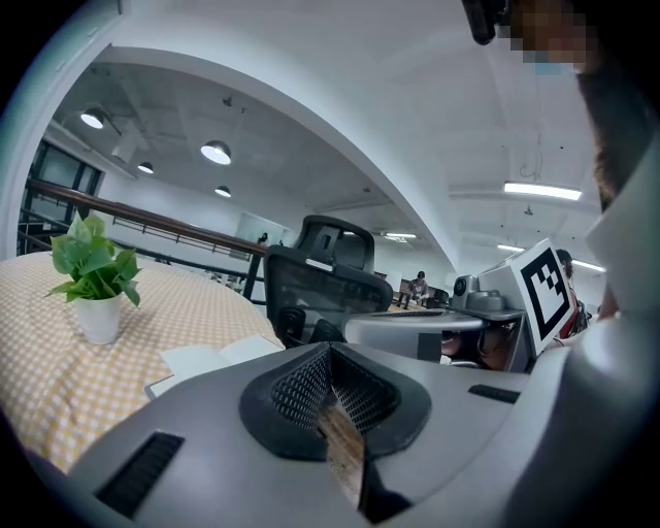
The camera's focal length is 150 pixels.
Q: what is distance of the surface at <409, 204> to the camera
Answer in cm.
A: 193.5 centimeters
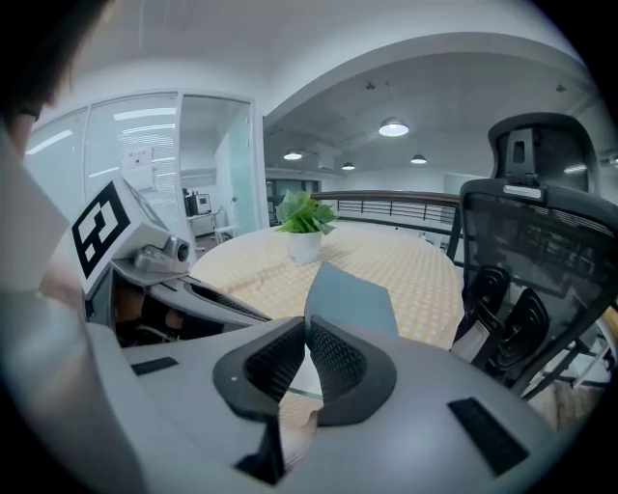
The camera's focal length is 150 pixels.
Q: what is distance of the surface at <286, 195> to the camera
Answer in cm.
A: 42.8 centimeters
